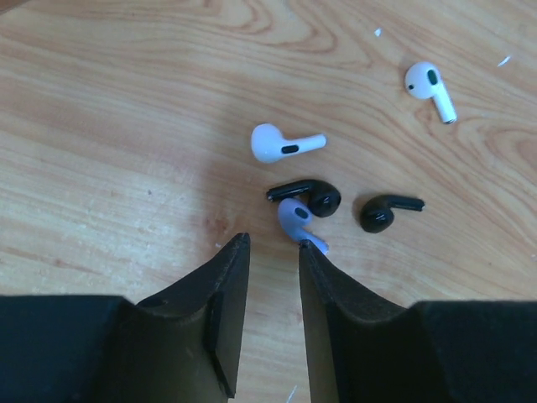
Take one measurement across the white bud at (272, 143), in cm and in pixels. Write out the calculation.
Actual span ≈ 2.5 cm
Edge pixels: (250, 139), (308, 151)
Apparent span = √((308 - 250)² + (151 - 139)²) = 59 px
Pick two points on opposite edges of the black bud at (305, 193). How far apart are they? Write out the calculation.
Actual span ≈ 2.8 cm
Edge pixels: (281, 185), (339, 205)
Apparent span = √((339 - 281)² + (205 - 185)²) = 61 px
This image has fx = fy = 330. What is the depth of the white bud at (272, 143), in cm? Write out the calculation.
Distance from the camera = focal length × actual span / apparent span = 330 × 2.5 / 59 = 14.0 cm
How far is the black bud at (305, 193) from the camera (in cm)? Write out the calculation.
Distance from the camera = focal length × actual span / apparent span = 330 × 2.8 / 61 = 15.1 cm
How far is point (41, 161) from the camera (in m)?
0.136
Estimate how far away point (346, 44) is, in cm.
14.4
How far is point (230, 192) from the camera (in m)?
0.148
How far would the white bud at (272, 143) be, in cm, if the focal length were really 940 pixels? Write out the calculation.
Distance from the camera = focal length × actual span / apparent span = 940 × 2.5 / 59 = 39.8 cm
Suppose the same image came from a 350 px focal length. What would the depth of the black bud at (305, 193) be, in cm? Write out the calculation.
Distance from the camera = focal length × actual span / apparent span = 350 × 2.8 / 61 = 16.1 cm
